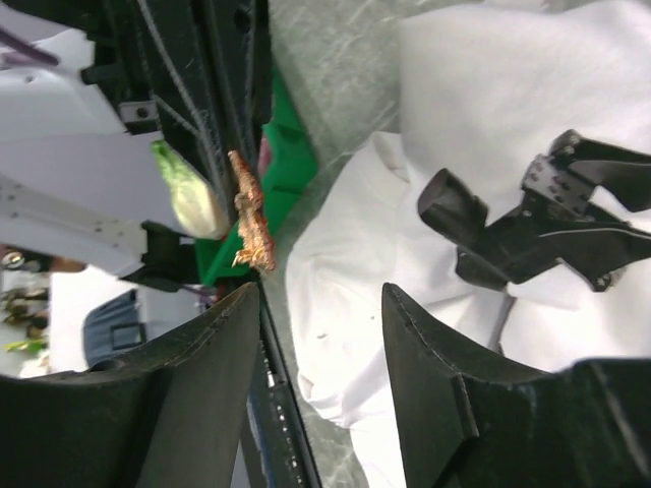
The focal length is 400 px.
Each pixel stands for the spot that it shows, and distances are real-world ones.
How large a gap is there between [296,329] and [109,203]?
2.020 ft

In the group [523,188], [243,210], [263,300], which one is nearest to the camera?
[243,210]

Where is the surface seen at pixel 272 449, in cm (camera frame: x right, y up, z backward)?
(-7.4, -25.1, -47.8)

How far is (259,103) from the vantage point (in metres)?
0.21

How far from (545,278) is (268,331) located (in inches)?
15.01

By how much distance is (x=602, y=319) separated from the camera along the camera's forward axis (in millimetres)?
184

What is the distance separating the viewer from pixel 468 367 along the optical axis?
0.07m

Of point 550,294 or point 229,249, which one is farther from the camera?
point 229,249

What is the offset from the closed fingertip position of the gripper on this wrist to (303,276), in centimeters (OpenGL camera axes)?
(-2.7, -1.9, -28.9)

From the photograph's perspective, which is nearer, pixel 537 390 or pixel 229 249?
pixel 537 390

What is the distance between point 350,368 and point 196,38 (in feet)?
0.92

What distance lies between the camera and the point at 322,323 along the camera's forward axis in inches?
15.58

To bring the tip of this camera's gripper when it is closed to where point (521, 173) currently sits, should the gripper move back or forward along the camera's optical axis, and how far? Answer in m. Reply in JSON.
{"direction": "forward", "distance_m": 0.035}

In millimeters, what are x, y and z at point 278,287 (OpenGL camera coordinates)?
(-70, -57, -504)

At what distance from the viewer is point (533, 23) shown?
0.505 ft

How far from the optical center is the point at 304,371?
0.39 m

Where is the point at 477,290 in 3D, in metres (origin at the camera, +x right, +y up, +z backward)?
(0.099, -0.033, -0.276)

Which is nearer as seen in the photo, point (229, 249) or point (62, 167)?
point (229, 249)

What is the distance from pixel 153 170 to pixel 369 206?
0.61 m

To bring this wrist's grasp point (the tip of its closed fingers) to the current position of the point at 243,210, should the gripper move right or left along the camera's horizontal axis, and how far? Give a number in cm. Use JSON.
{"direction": "left", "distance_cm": 3.1}

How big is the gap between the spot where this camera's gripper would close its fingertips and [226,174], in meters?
0.06

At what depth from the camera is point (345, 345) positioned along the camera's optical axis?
1.196ft

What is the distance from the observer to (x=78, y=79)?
26.8 centimetres

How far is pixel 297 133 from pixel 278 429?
350 millimetres

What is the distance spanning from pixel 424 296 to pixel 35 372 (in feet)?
9.07

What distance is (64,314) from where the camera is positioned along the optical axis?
2.26 meters

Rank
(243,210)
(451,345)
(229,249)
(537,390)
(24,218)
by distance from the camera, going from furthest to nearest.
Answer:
(229,249) > (24,218) > (243,210) > (451,345) > (537,390)
